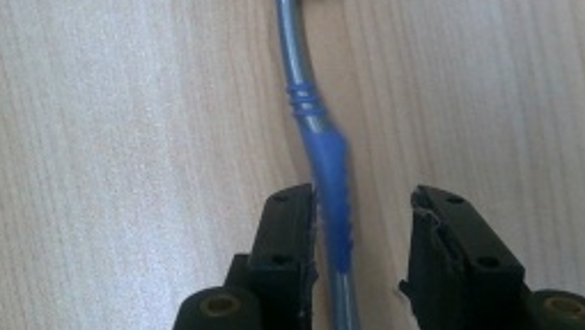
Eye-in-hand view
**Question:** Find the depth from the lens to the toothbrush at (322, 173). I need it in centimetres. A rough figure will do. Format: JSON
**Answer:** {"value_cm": 13}

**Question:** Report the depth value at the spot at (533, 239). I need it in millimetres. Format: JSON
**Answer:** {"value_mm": 139}

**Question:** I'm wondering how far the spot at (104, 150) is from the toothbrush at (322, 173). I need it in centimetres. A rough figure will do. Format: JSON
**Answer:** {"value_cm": 6}

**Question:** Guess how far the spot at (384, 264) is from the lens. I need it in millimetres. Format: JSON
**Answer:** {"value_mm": 139}

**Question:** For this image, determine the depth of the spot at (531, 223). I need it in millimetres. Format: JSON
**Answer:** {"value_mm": 139}

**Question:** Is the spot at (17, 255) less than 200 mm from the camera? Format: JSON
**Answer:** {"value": true}

